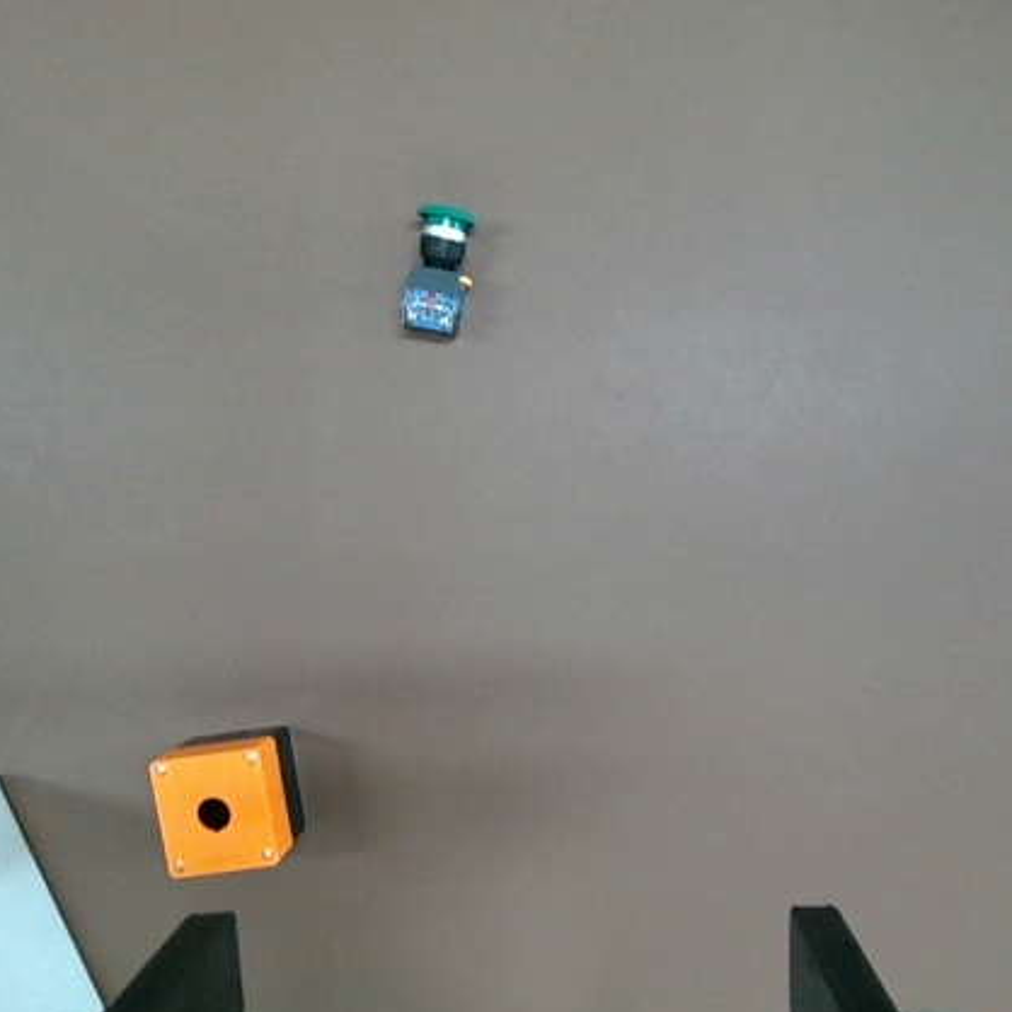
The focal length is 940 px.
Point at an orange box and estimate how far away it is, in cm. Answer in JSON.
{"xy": [223, 788], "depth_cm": 59.6}
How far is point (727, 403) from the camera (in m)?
0.63
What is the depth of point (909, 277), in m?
0.62
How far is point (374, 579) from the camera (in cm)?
64.5
